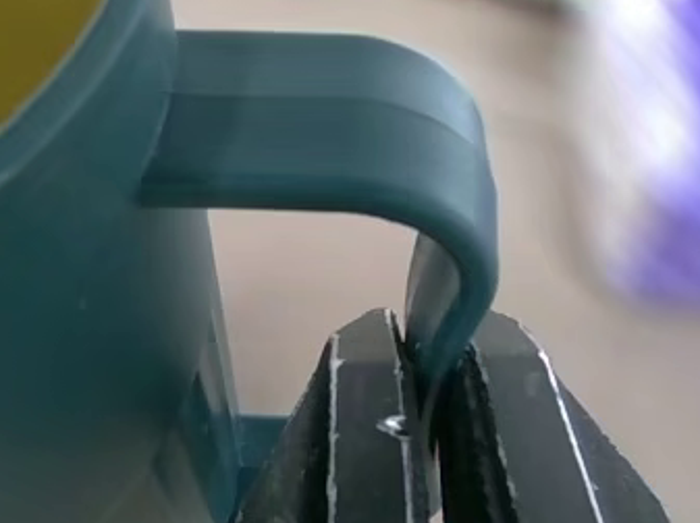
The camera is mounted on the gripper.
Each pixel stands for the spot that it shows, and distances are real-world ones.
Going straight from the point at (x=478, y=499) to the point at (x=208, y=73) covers 4.3 centimetres.
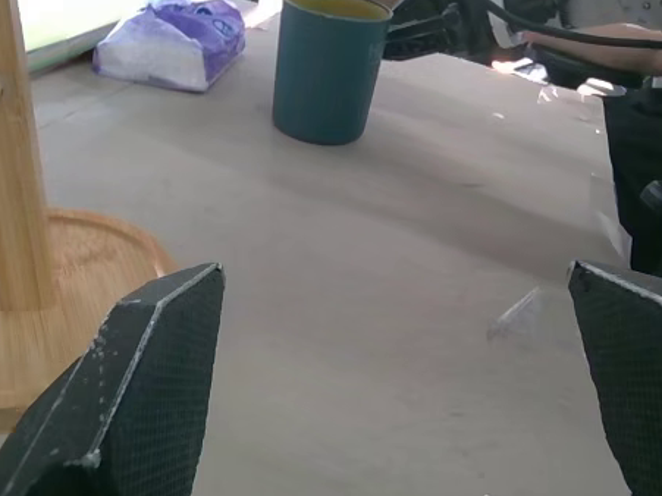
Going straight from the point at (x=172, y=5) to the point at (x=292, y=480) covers 39.7 centimetres.
